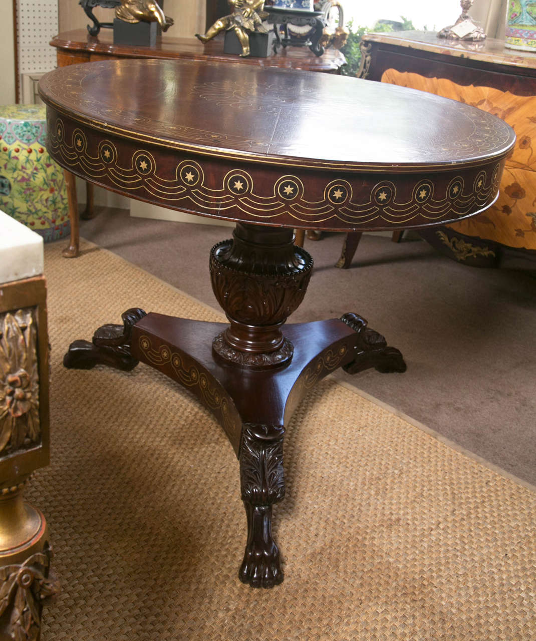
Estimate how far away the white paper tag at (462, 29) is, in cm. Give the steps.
Edge pixels: (454, 34), (473, 22)
Actual size ≈ 8.0 cm
Size in the image = √((473 − 454)² + (34 − 22)²) = 22 px
Focal length ≈ 640 px
Depth = focal length × actual size / size in the image = 640 × 8.0 / 22 = 232.7 cm
